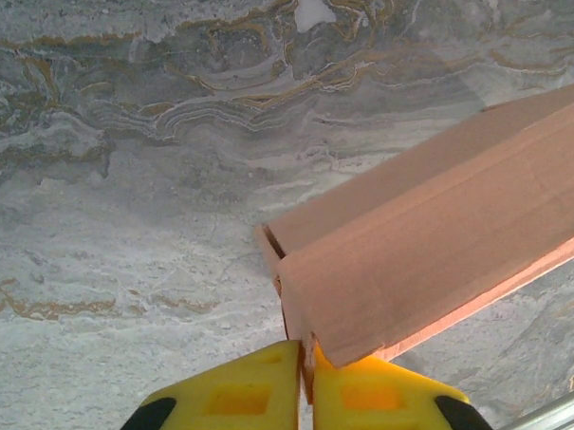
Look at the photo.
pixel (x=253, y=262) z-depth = 20.8 cm
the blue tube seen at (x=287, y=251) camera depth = blue tube not visible
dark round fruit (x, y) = not in view
